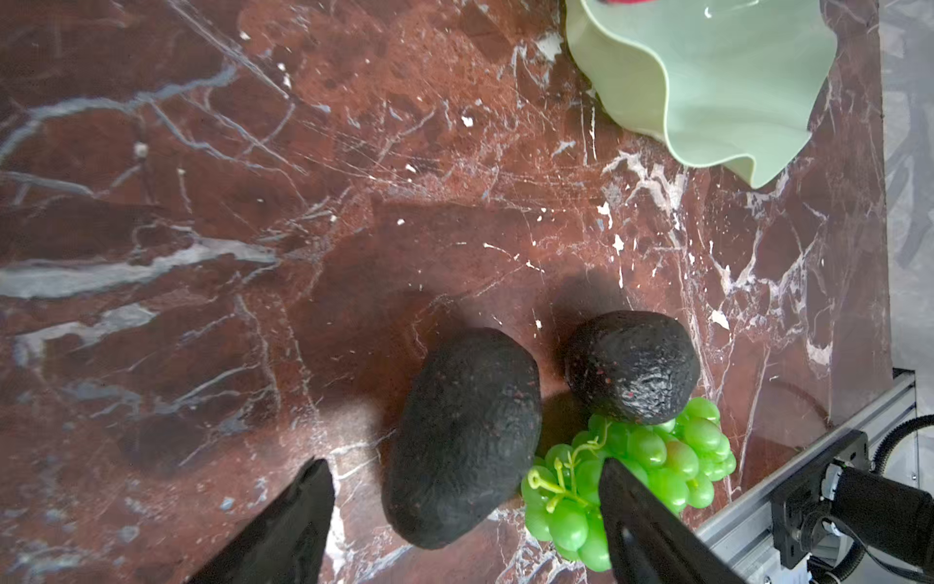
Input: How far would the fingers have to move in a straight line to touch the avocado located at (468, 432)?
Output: 2.8 cm
